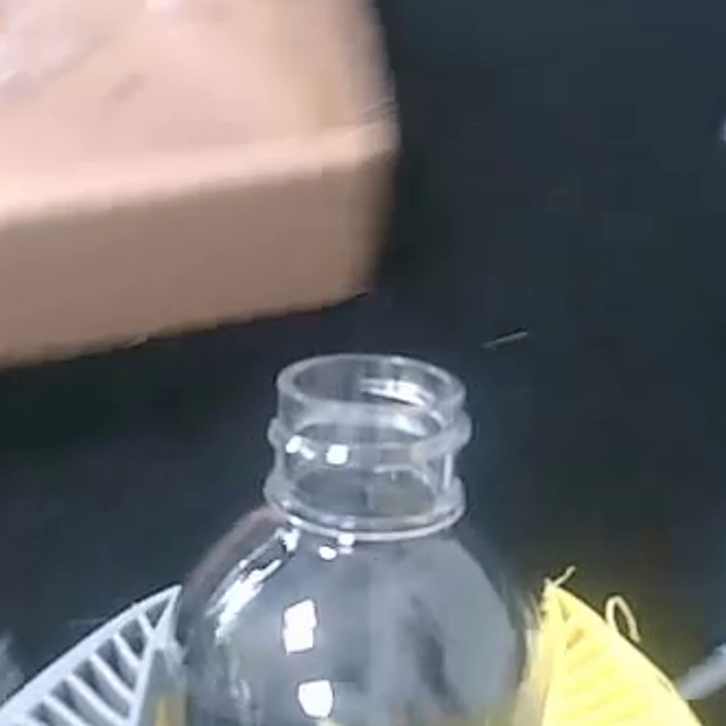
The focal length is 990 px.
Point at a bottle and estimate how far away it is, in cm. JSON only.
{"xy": [348, 609], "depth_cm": 10.4}
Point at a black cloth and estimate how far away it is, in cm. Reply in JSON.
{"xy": [718, 368], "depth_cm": 26.3}
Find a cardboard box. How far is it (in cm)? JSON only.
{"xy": [193, 178], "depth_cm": 21.5}
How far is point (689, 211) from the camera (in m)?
0.285
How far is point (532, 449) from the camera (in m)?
0.253
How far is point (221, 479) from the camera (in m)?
0.246
